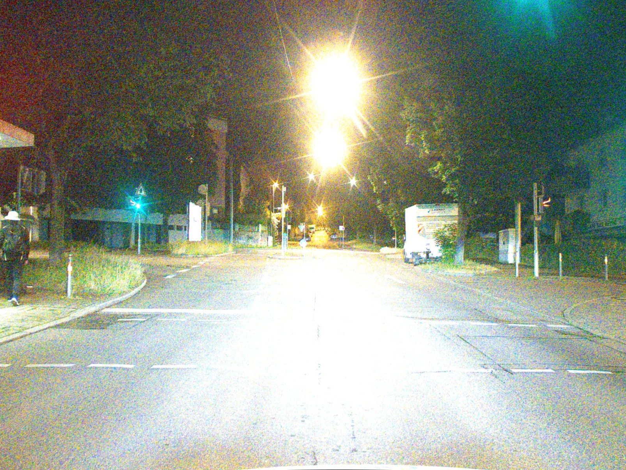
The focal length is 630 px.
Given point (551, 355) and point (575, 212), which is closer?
point (551, 355)

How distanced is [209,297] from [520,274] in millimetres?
13531

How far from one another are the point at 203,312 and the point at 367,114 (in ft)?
109

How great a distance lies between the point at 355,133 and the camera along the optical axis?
148 feet

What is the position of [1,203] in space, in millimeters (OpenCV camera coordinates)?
(-20187, -1929, 41794)

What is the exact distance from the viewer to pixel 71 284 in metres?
15.4

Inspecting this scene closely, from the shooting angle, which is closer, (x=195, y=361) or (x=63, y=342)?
(x=195, y=361)

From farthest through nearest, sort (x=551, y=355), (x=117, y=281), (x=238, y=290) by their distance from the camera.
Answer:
(x=238, y=290) > (x=117, y=281) > (x=551, y=355)

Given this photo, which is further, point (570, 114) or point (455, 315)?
point (570, 114)

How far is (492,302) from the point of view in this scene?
49.2 ft

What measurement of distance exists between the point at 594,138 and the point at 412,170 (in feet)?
41.4

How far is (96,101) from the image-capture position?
17961 mm

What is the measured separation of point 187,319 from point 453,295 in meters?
8.06

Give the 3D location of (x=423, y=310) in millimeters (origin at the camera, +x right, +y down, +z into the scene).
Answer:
(2321, 1522, 13231)

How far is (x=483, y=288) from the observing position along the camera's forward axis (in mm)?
18938

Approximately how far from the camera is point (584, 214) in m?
43.2

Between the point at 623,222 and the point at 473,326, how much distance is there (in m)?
31.7

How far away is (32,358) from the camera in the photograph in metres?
7.97

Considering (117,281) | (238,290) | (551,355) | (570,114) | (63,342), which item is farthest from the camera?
(570,114)

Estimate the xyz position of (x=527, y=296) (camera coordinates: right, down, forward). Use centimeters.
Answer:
(554, 152, 1611)

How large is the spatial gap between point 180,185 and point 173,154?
2973 mm

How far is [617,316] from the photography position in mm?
11996

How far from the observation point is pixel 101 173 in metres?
42.4
